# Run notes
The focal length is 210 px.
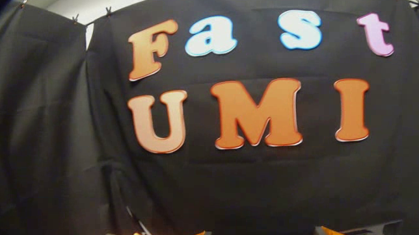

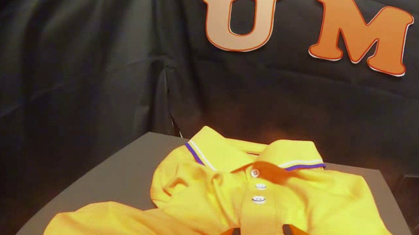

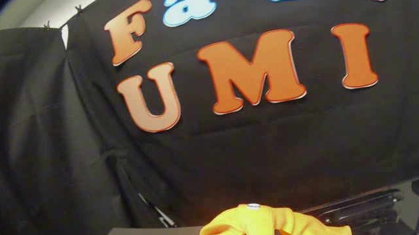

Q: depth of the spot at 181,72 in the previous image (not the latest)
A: Around 98 centimetres
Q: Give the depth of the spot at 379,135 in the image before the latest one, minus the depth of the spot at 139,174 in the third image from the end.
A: -44 centimetres
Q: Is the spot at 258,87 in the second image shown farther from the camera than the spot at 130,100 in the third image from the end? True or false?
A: False
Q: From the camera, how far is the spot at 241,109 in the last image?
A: Around 87 centimetres
